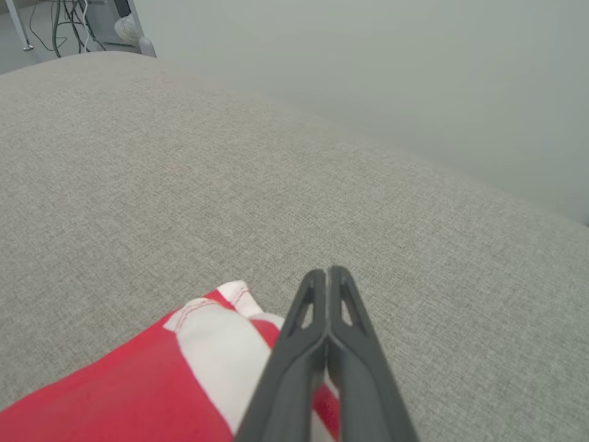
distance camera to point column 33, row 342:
6.2 inches
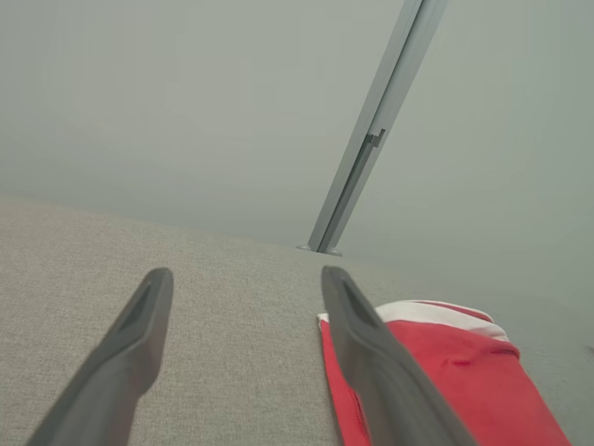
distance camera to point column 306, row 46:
24.5 inches
